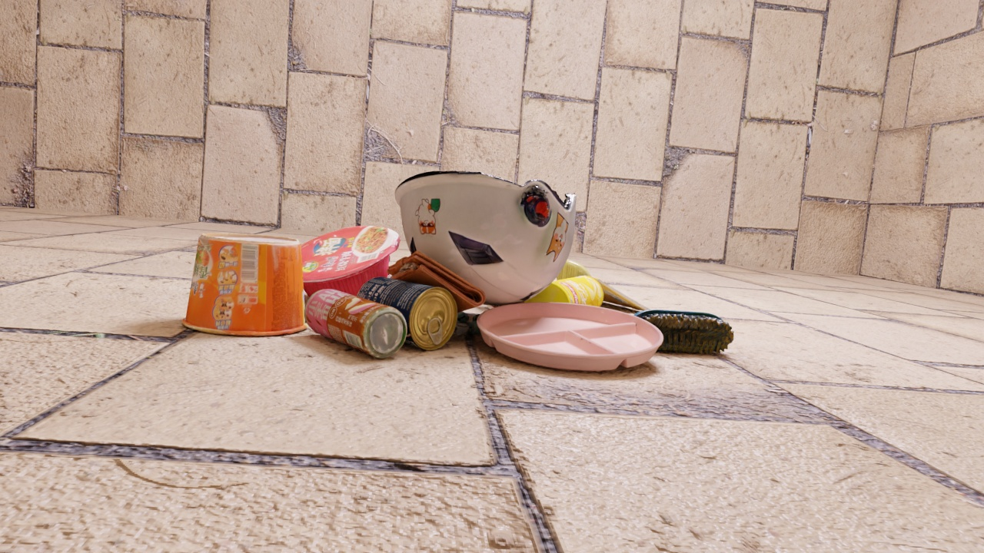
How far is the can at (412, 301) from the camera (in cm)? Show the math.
Opposite edges: (370, 279), (445, 344)
Physical size ~ 12.1 cm
Apparent size = sqrt((445 - 370)**2 + (344 - 279)**2) = 99 px
Focal length ~ 710 px
Distance from the camera = focal length * physical size / apparent size = 710 * 12.1 / 99 = 86.8 cm
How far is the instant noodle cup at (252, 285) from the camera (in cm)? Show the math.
Opposite edges: (189, 287), (303, 287)
Physical size ~ 14.1 cm
Apparent size = 303 - 189 = 114 px
Distance from the camera = focal length * physical size / apparent size = 710 * 14.1 / 114 = 87.8 cm
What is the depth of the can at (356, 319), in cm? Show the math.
Opposite edges: (305, 308), (405, 339)
Physical size ~ 12.1 cm
Apparent size = sqrt((405 - 305)**2 + (339 - 308)**2) = 105 px
Distance from the camera = focal length * physical size / apparent size = 710 * 12.1 / 105 = 81.8 cm
